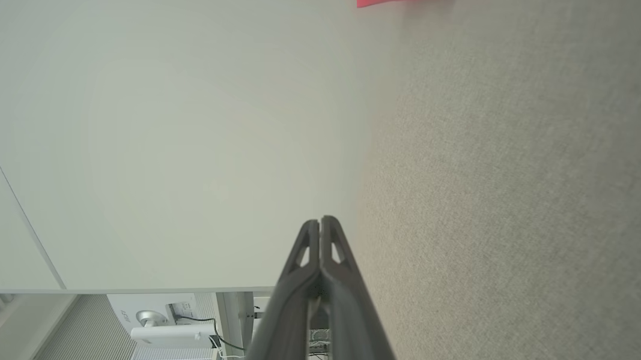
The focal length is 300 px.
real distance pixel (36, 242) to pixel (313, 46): 977 mm
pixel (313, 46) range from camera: 659 mm
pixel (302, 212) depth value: 912 mm
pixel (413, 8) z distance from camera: 307 mm
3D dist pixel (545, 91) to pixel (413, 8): 207 mm
